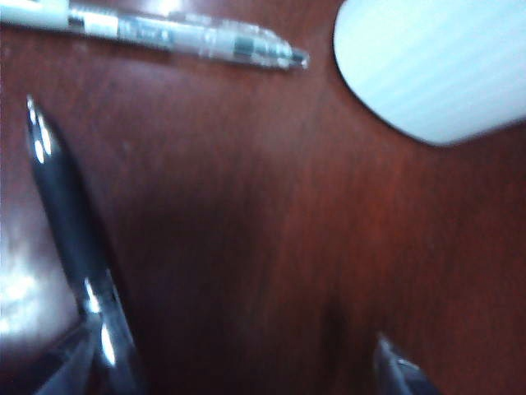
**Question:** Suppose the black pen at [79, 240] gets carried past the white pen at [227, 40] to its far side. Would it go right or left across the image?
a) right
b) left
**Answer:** a) right

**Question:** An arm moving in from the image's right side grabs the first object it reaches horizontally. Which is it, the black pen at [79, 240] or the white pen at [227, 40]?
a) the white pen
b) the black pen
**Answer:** a) the white pen

